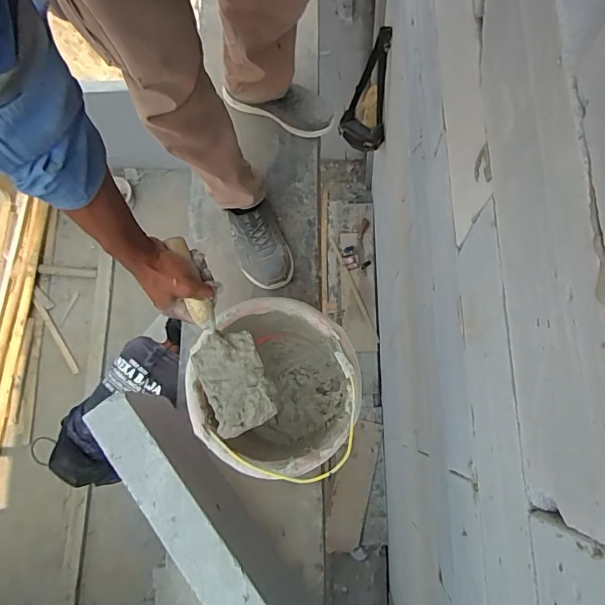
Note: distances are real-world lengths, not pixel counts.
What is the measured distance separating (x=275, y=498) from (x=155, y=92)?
732 millimetres

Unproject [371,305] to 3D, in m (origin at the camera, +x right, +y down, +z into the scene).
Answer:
(0.426, 0.024, 2.619)

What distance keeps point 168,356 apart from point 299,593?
108.5 centimetres

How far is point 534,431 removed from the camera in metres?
0.411

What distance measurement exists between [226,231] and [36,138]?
62.5cm

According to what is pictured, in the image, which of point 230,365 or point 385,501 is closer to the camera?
point 230,365

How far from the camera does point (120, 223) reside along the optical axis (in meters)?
0.542

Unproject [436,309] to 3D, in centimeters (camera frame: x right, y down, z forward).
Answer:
(27.8, 1.7, 88.6)

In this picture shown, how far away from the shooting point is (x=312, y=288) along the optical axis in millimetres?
990

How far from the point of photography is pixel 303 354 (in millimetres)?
892

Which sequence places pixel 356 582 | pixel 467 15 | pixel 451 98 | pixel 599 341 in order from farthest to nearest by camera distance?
pixel 356 582
pixel 451 98
pixel 467 15
pixel 599 341

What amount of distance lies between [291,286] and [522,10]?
26.42 inches

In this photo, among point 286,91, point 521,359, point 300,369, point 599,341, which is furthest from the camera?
point 286,91

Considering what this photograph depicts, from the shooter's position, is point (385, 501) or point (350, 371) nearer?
point (350, 371)

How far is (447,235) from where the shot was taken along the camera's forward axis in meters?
0.777

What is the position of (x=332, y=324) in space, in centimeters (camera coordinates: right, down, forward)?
(5.6, 4.0, 76.4)

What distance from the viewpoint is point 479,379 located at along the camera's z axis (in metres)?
0.597

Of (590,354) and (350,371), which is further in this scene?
(350,371)

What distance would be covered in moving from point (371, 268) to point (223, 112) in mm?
1979

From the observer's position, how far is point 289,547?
2.797 ft

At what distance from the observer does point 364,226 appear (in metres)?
2.785

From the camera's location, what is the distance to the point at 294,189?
104.8cm

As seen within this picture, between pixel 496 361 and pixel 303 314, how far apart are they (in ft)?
1.153
